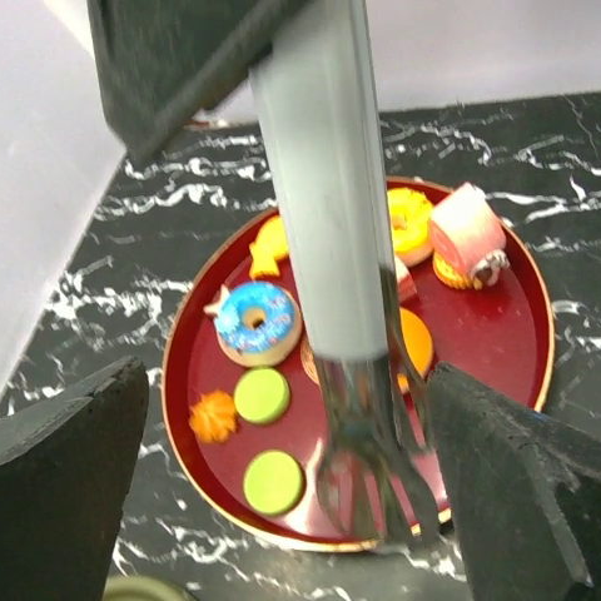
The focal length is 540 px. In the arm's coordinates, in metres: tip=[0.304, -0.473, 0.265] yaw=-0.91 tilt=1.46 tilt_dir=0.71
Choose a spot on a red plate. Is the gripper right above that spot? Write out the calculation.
Red plate: pixel (497, 318)
Spot straight below the gripper: (428, 529)
Gap right in the image ≈ 0.068 m
Gap up in the image ≈ 0.138 m
Image right, in the arm's axes = (cos(yaw), sin(yaw)) = (cos(-0.91), sin(-0.91)) = (0.614, -0.790)
Image up, in the arm's axes = (-sin(yaw), cos(yaw)) = (0.790, 0.614)
Move = gap right · image right + gap up · image up = 0.068 · (0.614, -0.790) + 0.138 · (0.790, 0.614) = (0.151, 0.031) m
Target = tip + move = (0.304, -0.473) + (0.151, 0.031) = (0.455, -0.442) m
Distance to move = √(0.151² + 0.031²) = 0.154 m
Lined up (within 0.02 m)? 0.154 ≥ 0.02, so no
